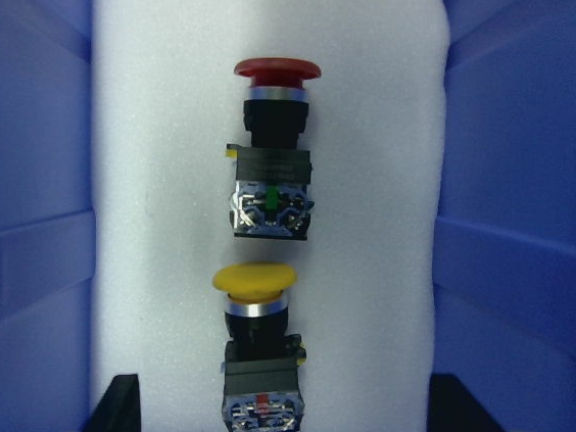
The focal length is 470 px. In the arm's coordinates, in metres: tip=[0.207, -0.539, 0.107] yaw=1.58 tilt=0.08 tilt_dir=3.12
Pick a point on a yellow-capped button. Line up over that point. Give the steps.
Yellow-capped button: pixel (254, 354)
Spot straight below the gripper: (280, 337)
Error right in the picture ≈ -0.012 m
Error up in the picture ≈ -0.008 m
Picture right, in the arm's axes = (cos(yaw), sin(yaw)) = (cos(1.58), sin(1.58)) = (-0.009, 1.000)
Picture up, in the arm's axes = (-sin(yaw), cos(yaw)) = (-1.000, -0.009)
Move = error right × picture right + error up × picture up = -0.012 × (-0.009, 1.000) + (-0.008) × (-1.000, -0.009) = (0.008, -0.012) m
New position = tip + move = (0.207, -0.539) + (0.008, -0.012) = (0.215, -0.551) m
Distance to move = √(0.008² + (-0.012)²) = 0.014 m
Lined up already (within 0.02 m)? 0.014 < 0.02, so yes
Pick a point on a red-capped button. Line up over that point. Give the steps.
Red-capped button: pixel (276, 171)
Spot straight below the gripper: (280, 337)
Error right in the picture ≈ -0.001 m
Error up in the picture ≈ 0.074 m
Picture right, in the arm's axes = (cos(yaw), sin(yaw)) = (cos(1.58), sin(1.58)) = (-0.009, 1.000)
Picture up, in the arm's axes = (-sin(yaw), cos(yaw)) = (-1.000, -0.009)
Move = error right × picture right + error up × picture up = -0.001 × (-0.009, 1.000) + 0.074 × (-1.000, -0.009) = (-0.074, -0.002) m
New position = tip + move = (0.207, -0.539) + (-0.074, -0.002) = (0.133, -0.541) m
Distance to move = √((-0.074)² + (-0.002)²) = 0.074 m
Lined up already (within 0.02 m)? 0.074 ≥ 0.02, so no
